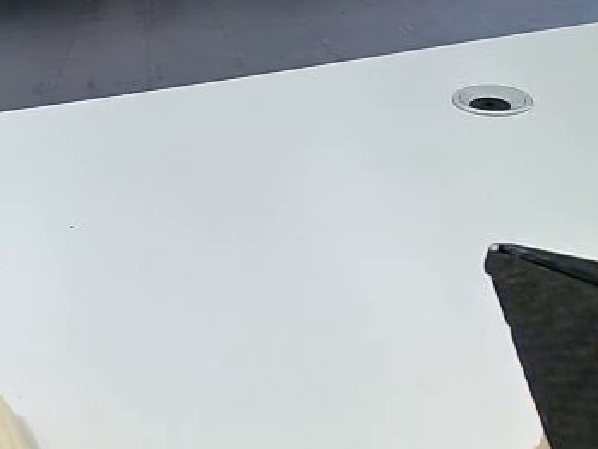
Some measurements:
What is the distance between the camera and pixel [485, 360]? 0.23 metres.
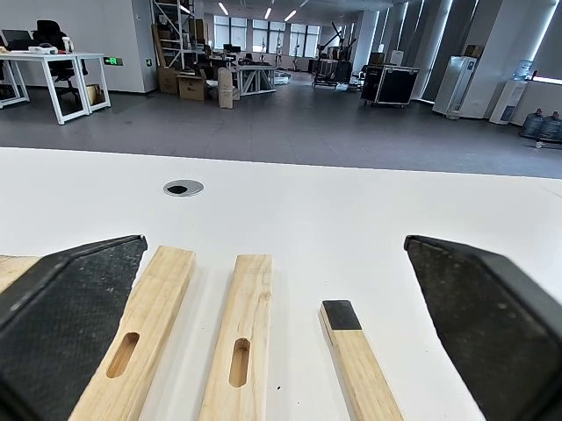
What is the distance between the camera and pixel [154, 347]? 0.17 metres.
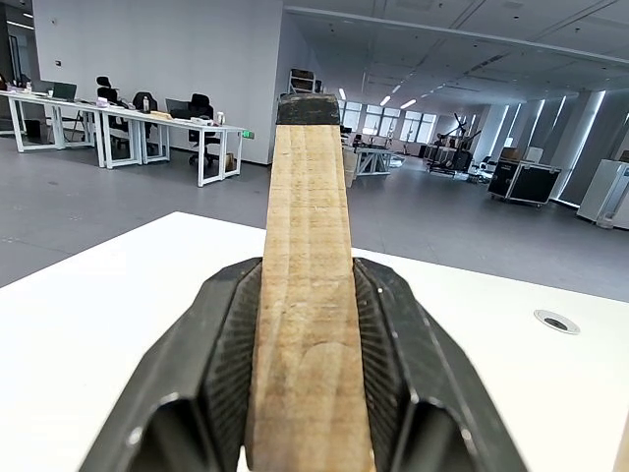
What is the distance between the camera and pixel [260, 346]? 0.08 metres.
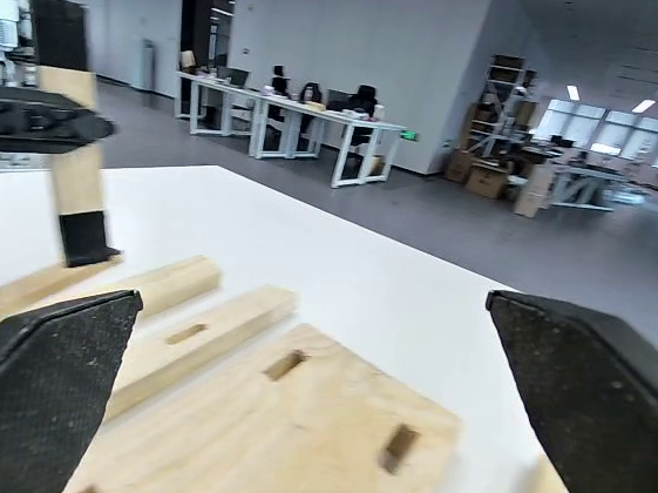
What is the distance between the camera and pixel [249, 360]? 0.22 metres.
